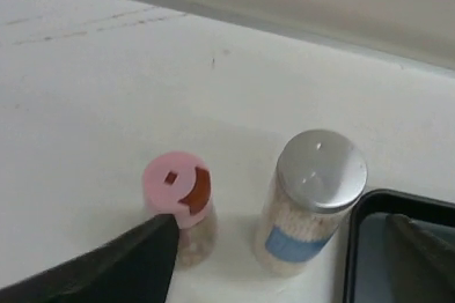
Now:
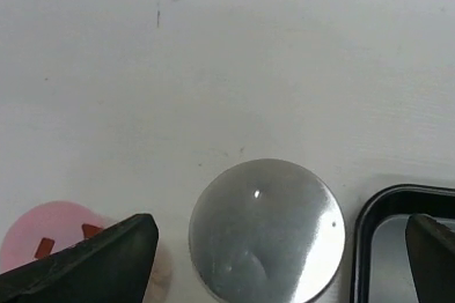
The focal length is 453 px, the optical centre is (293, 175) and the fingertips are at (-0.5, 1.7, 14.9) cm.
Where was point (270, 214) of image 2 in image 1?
[327, 157]
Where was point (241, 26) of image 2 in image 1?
[273, 76]
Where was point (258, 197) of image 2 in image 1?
[320, 148]
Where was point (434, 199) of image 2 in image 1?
[404, 203]
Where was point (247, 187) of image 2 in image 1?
[314, 142]
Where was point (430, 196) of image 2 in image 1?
[401, 199]
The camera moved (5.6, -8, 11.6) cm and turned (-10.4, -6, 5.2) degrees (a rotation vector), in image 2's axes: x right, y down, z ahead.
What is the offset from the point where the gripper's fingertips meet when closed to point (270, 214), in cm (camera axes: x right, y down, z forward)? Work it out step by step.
In image 1: (327, 157)
Lens distortion: small
With the camera's turn undone = (327, 157) rotated by (10.4, 6, -5.2) degrees = (371, 67)
Parallax in y = 67 - 214 = -147 px
Pixels from centre = 67 - 175 = -108 px
Depth = (focal length · move down - pixels from centre · move ahead) / parallax = (453 · (-8) - (-108) · 11.6) / (-147) = (-3624 - (-1252.8)) / (-147) = -2371.2 / (-147) = 16.1 cm
Right of the camera = (x - centre x) · depth / focal length = (270 - 293) · 16.1 / 453 = -0.8 cm
Down from the camera = (y - centre y) · depth / focal length = (214 - 175) · 16.1 / 453 = 1.4 cm
From the fingertips = (right, down, depth) - fingertips = (-0.8, 1.4, 16.1) - (-0.5, 1.7, 14.9) = (-0.3, -0.3, 1.2) cm
If I closed now, would that point be between the fingertips? maybe
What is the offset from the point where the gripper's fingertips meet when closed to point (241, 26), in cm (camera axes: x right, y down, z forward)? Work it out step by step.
In image 1: (273, 76)
Lens distortion: small
With the camera's turn undone = (273, 76) rotated by (10.4, 6, -5.2) degrees = (307, -14)
Parallax in x = 307 - 241 = 66 px
Pixels from centre = 307 - 293 = 14 px
Depth = (focal length · move right - pixels from centre · move ahead) / parallax = (453 · 5.6 - 14 · 11.6) / 66 = (2536.8 - 162.4) / 66 = 2374.4 / 66 = 36.0 cm
Right of the camera = (x - centre x) · depth / focal length = (241 - 293) · 36.0 / 453 = -4.1 cm
Down from the camera = (y - centre y) · depth / focal length = (26 - 175) · 36.0 / 453 = -11.8 cm
From the fingertips = (right, down, depth) - fingertips = (-4.1, -11.8, 36.0) - (-0.5, 1.7, 14.9) = (-3.6, -13.5, 21.1) cm
If I closed now, would that point be between the fingertips? no
